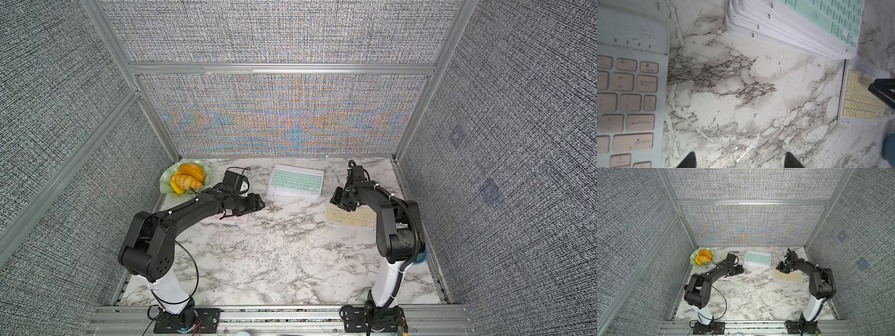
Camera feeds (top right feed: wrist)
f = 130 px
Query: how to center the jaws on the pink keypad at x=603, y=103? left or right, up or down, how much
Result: Left: 11.1 cm / up: 2.7 cm
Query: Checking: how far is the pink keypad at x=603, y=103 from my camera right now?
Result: 10.6 cm
